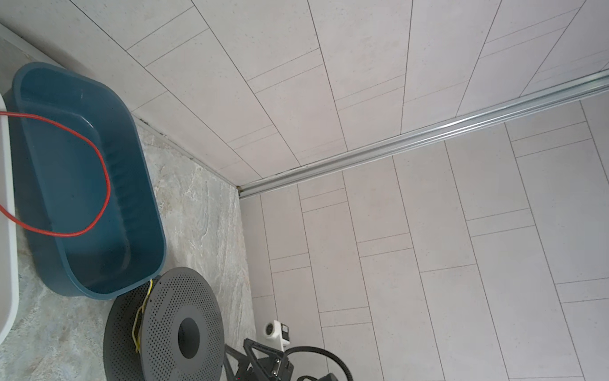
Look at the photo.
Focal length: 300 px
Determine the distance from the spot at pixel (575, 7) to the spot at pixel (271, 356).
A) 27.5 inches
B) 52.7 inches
A) 27.5 inches
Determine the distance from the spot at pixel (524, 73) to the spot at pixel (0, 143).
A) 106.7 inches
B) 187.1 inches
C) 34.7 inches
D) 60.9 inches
C) 34.7 inches
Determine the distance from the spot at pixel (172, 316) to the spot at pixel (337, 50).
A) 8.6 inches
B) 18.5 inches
B) 18.5 inches
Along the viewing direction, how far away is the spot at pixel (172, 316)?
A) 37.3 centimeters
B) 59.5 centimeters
A) 37.3 centimeters
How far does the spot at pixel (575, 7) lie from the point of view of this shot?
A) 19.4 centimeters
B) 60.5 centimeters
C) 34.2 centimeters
B) 60.5 centimeters
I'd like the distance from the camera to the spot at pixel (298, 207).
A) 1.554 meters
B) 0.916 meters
B) 0.916 meters
